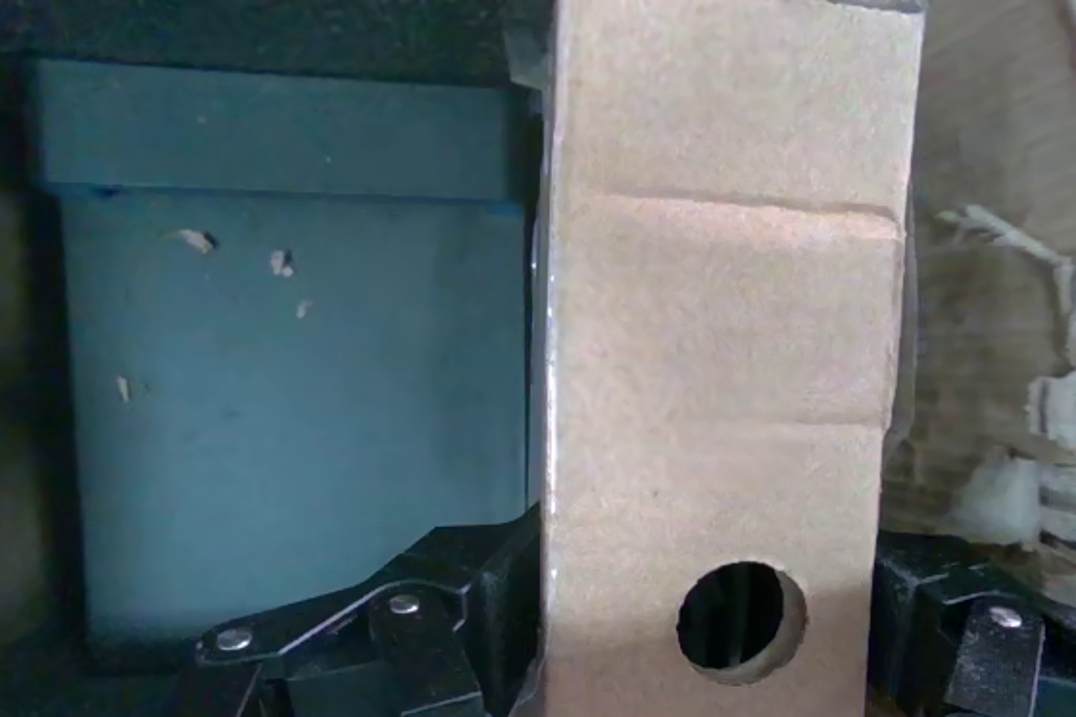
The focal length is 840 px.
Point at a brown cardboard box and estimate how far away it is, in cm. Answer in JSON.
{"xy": [734, 104], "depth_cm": 12.0}
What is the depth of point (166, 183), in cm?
27.8
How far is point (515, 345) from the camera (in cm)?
32.5
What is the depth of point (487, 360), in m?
0.324
